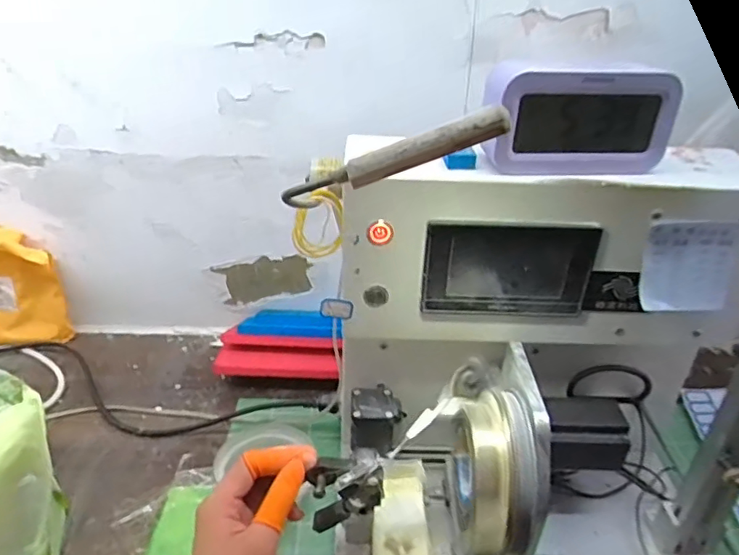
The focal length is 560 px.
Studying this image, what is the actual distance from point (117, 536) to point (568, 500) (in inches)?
17.33

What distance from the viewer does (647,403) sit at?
1.919ft

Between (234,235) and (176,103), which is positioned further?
(234,235)

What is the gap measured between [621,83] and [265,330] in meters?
0.515

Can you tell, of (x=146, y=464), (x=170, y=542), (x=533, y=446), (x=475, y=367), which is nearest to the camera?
(x=533, y=446)

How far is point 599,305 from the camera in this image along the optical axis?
472mm

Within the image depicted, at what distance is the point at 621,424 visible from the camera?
513 mm

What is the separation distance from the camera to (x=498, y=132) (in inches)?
11.78

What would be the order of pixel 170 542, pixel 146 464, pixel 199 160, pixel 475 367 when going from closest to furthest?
pixel 475 367
pixel 170 542
pixel 146 464
pixel 199 160

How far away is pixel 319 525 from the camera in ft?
1.554

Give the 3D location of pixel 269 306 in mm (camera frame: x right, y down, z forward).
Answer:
(-142, 42, 792)

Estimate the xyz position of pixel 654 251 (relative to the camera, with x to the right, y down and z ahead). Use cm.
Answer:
(23.3, -2.1, 45.5)

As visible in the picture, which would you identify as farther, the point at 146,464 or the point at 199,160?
the point at 199,160

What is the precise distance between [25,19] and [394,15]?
1.345 feet

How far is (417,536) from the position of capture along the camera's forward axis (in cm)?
51.1

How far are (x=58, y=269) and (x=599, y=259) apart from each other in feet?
2.222

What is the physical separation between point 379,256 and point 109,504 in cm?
38.4

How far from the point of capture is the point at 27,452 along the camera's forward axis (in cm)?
50.4

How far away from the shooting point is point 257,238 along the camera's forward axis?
2.407ft

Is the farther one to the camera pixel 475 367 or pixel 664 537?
pixel 664 537

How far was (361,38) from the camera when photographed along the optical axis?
23.99 inches

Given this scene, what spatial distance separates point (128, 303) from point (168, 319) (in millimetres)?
59

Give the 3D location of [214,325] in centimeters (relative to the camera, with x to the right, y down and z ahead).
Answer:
(-22.5, 6.9, 80.6)
